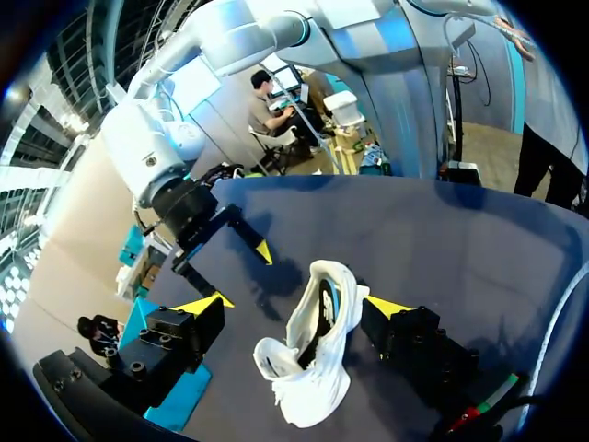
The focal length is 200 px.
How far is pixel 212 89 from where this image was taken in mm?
1287

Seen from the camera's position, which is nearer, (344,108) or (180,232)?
(180,232)

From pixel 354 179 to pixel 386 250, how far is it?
0.764 ft

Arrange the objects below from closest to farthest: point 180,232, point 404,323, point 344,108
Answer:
1. point 404,323
2. point 180,232
3. point 344,108

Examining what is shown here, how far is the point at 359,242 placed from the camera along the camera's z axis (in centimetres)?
38.7

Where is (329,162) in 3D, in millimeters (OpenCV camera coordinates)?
(378, -645, 1900)

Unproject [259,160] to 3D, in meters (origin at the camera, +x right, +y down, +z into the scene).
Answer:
(-0.415, -0.814, 2.332)

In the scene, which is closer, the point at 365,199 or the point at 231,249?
the point at 365,199

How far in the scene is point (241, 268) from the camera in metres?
0.52

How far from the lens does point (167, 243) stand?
1822 millimetres

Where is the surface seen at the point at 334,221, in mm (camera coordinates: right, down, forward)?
(98, -10, 452)

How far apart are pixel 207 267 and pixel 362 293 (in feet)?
1.65

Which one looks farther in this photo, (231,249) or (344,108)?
(344,108)

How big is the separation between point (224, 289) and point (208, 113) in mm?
2000

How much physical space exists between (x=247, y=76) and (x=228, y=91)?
1.103ft

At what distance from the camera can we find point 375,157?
1067mm

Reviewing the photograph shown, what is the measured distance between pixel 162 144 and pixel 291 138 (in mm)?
1811

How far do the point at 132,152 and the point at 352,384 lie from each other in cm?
48.6

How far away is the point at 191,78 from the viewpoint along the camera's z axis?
114.7 centimetres

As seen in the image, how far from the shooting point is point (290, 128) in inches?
69.48

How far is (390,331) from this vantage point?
0.218 feet

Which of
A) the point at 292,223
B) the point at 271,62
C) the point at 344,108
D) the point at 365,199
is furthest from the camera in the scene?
the point at 271,62

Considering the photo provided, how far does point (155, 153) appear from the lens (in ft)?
0.67
